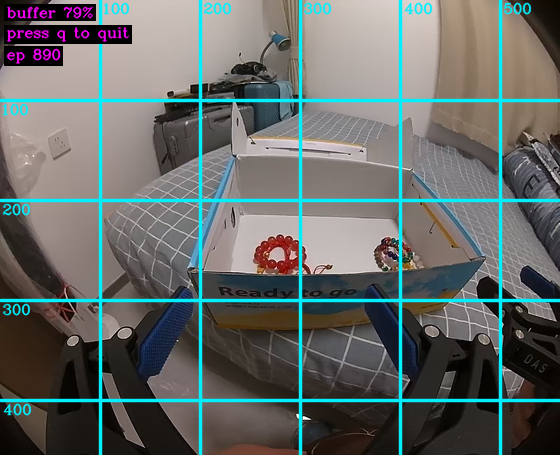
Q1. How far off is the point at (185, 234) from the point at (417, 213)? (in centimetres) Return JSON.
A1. {"value_cm": 42.0}

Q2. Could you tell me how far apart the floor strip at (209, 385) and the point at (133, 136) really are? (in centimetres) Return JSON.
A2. {"value_cm": 103.5}

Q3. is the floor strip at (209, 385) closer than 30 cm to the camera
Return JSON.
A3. {"value": false}

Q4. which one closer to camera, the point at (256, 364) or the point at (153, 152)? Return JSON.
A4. {"value": "point at (256, 364)"}

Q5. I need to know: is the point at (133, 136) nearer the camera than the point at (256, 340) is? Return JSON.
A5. {"value": false}

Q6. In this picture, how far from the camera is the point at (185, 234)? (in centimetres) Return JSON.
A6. {"value_cm": 35.8}

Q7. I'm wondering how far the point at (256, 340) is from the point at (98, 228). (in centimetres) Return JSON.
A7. {"value_cm": 86.6}

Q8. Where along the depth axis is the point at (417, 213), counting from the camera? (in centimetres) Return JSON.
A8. {"value_cm": 33.3}

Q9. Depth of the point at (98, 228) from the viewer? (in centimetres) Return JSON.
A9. {"value_cm": 68.3}

